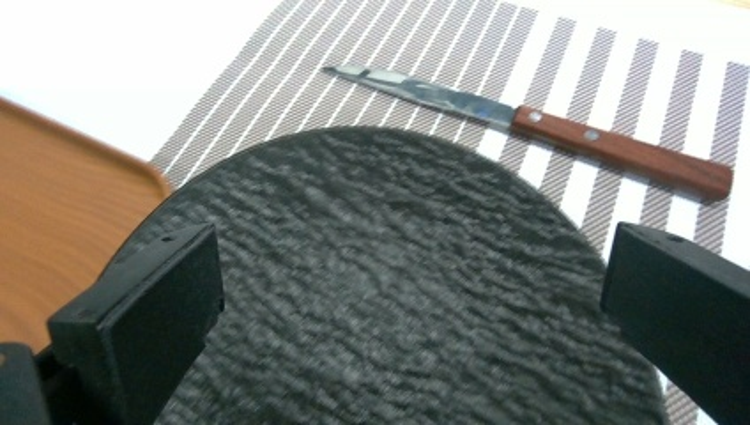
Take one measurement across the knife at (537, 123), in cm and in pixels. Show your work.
Physical size: about 17.6 cm
Endpoints: (375, 69), (729, 187)
Apparent size = sqrt((729 - 375)^2 + (187 - 69)^2) = 373 px
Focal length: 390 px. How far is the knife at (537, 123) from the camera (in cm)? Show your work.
Distance = focal length * physical size / apparent size = 390 * 17.6 / 373 = 18.4 cm
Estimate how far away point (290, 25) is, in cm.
23.5
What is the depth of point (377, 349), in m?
0.143
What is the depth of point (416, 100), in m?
0.204
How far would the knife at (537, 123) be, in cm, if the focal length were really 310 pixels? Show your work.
Distance = focal length * physical size / apparent size = 310 * 17.6 / 373 = 14.6 cm
